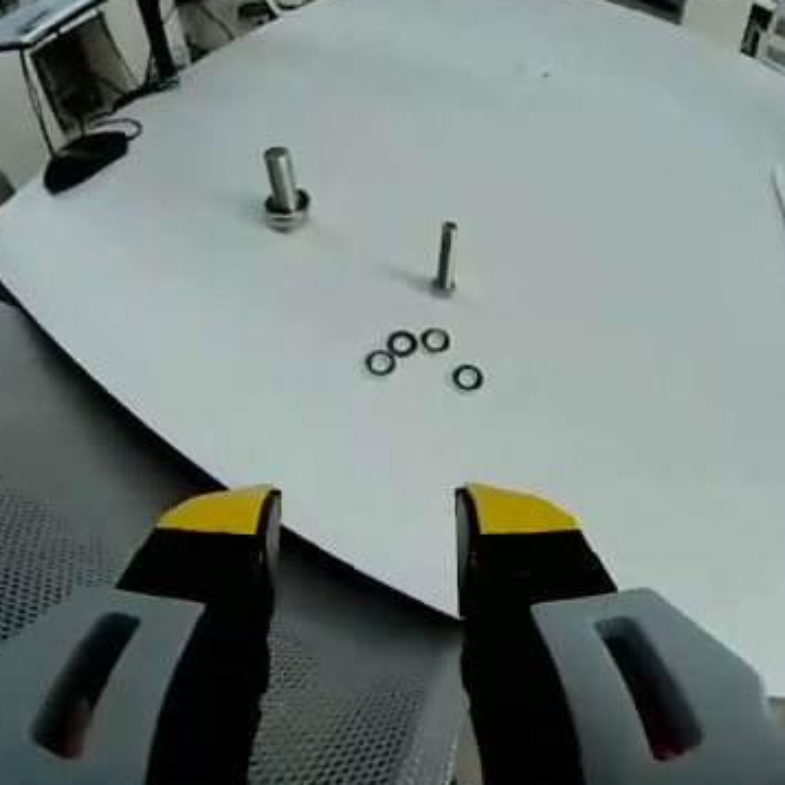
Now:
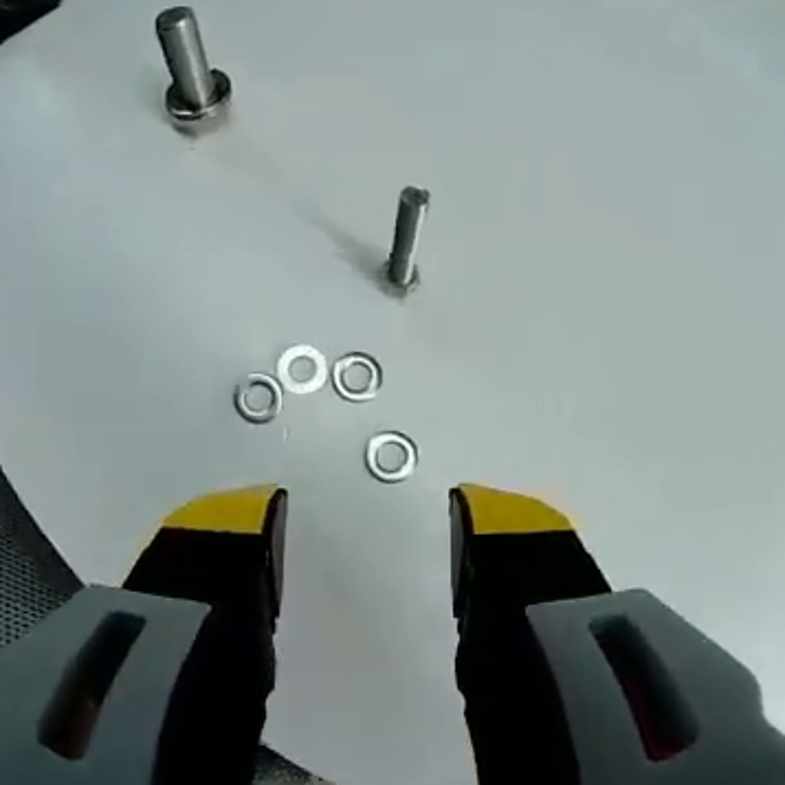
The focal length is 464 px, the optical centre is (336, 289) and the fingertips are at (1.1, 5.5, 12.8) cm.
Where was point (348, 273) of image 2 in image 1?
[408, 291]
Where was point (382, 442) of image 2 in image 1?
[459, 372]
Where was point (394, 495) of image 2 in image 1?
[476, 401]
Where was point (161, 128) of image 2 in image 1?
[262, 230]
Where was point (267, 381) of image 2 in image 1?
[383, 350]
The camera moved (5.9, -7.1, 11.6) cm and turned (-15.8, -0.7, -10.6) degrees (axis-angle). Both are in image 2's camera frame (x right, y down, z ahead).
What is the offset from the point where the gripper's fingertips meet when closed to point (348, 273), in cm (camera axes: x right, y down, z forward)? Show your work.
Same point in image 1: (408, 291)
Lens distortion: small
Without the rotation = (408, 291) rotated by (15.8, 0.7, 10.6) degrees = (427, 175)
Shift in y = 175 − 273 = -98 px
Pixels from centre = 175 − 289 = -114 px
Depth = (focal length × move down − pixels from centre × move ahead) / shift = (464 × (-7.1) − (-114) × 11.6) / (-98) = (-3294.4 − (-1322.4)) / (-98) = -1972 / (-98) = 20.1 cm
Right of the camera = (x − centre x) × depth / focal length = (348 − 336) × 20.1 / 464 = 0.5 cm
Down from the camera = (y − centre y) × depth / focal length = (273 − 289) × 20.1 / 464 = -0.7 cm
From the fingertips = (right, down, depth) − fingertips = (0.5, -0.7, 20.1) − (1.1, 5.5, 12.8) = (-0.6, -6.2, 7.3) cm
Between the fingers? no
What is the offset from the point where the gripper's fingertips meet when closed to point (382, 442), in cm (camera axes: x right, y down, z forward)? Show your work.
Same point in image 1: (459, 372)
Lens distortion: small
Without the rotation = (459, 372) rotated by (15.8, 0.7, 10.6) degrees = (458, 265)
Shift in y = 265 − 442 = -177 px
Pixels from centre = 265 − 289 = -24 px
Depth = (focal length × move down − pixels from centre × move ahead) / shift = (464 × (-7.1) − (-24) × 11.6) / (-177) = (-3294.4 − (-278.4)) / (-177) = -3016 / (-177) = 17.0 cm
Right of the camera ≈ 1.7 cm
Down from the camera ≈ 5.8 cm
From the fingertips = (right, down, depth) − fingertips = (1.7, 5.8, 17.0) − (1.1, 5.5, 12.8) = (0.6, 0.3, 4.2) cm
Between the fingers? no
